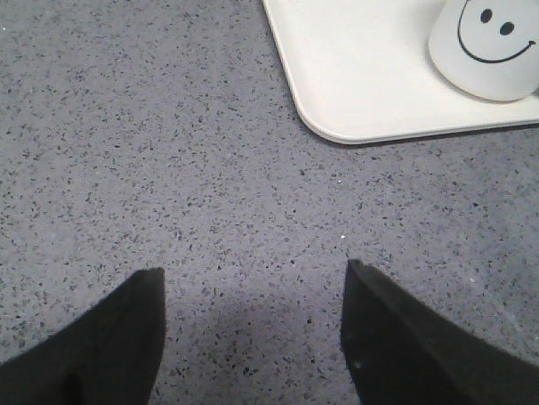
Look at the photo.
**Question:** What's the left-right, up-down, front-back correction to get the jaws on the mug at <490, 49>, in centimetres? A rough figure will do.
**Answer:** right 15 centimetres, up 6 centimetres, forward 20 centimetres

